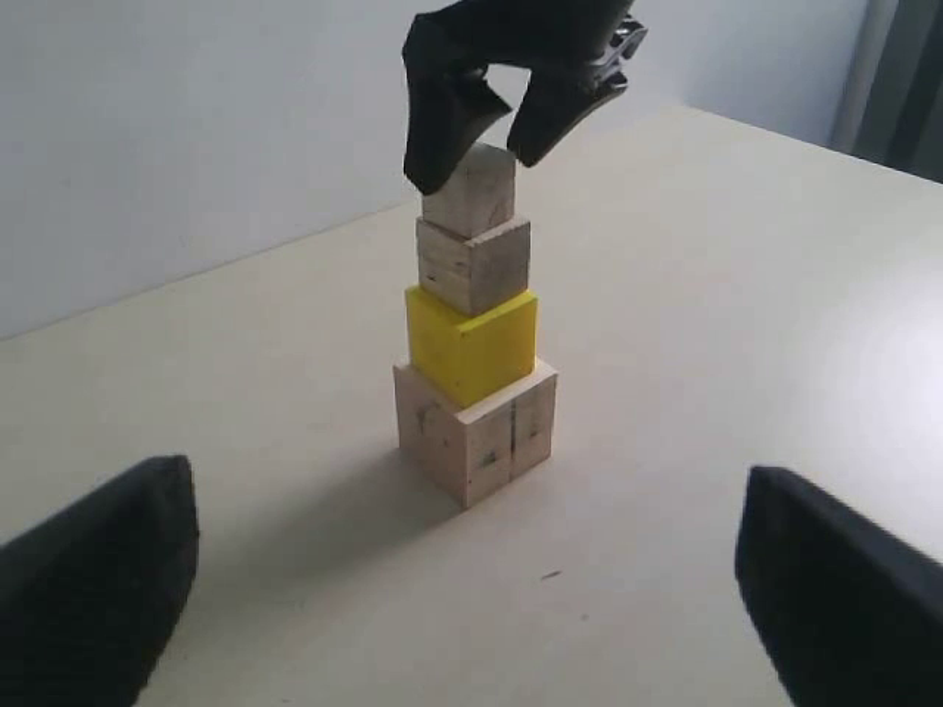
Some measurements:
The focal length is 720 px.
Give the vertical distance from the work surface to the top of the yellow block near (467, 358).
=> about 0.136m
